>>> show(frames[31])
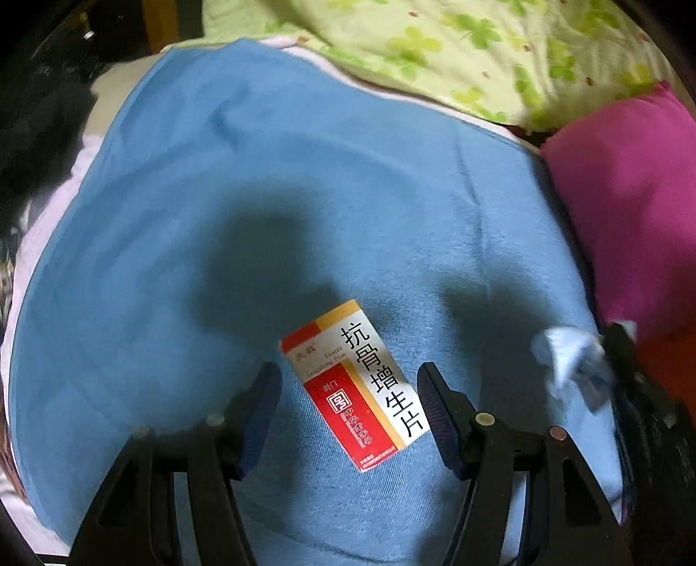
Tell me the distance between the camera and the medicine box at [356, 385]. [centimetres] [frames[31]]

Approximately 11.6 cm.

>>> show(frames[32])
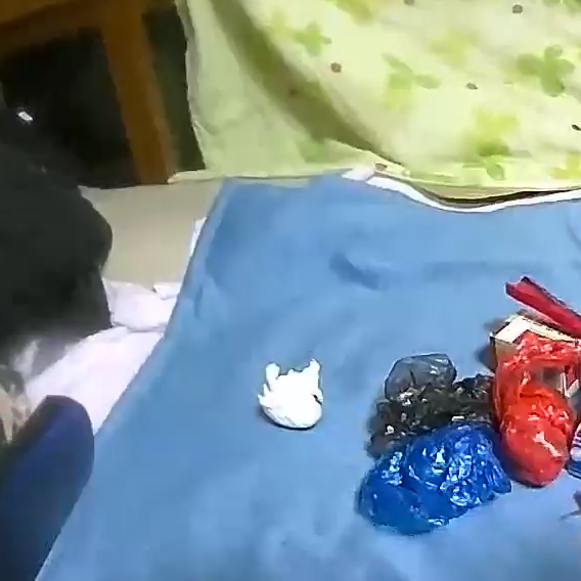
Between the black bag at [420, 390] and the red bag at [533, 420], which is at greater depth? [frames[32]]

It would be the black bag.

